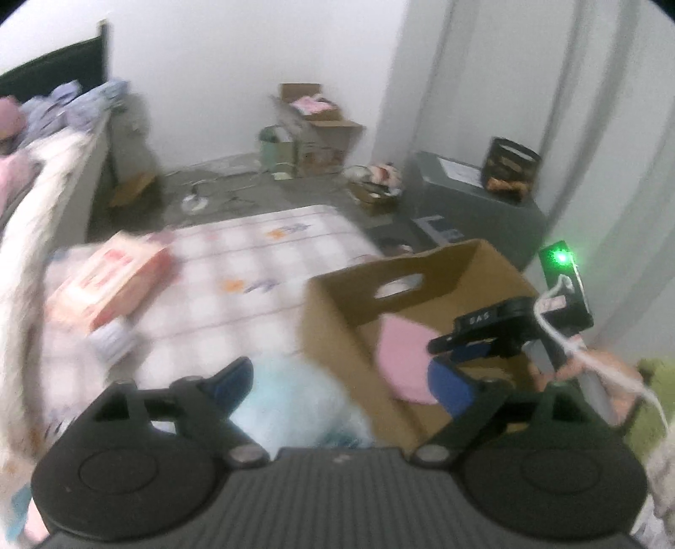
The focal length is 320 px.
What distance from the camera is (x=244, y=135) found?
1.664 meters

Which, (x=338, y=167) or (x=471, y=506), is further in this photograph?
(x=338, y=167)

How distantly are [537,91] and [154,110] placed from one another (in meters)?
1.879

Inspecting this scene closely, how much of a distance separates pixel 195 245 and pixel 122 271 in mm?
156

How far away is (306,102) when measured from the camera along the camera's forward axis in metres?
1.512

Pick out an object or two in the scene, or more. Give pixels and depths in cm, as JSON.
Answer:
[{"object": "checked bed cover", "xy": [253, 262], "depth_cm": 48.6}]

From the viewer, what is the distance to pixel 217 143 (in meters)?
1.617

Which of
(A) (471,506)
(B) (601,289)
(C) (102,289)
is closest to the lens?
(A) (471,506)

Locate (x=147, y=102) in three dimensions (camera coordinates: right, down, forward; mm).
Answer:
(-1026, -1001, 1229)

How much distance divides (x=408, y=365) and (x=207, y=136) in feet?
5.769

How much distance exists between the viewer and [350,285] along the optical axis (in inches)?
13.52

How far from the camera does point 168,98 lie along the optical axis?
1278 millimetres

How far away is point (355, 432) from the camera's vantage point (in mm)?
229

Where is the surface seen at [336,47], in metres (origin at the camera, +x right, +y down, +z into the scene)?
(-0.017, -1.369, 1.390)

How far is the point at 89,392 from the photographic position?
27.9cm

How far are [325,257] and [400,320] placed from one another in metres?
0.174

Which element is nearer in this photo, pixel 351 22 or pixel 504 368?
pixel 504 368

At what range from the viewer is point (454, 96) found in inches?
51.32
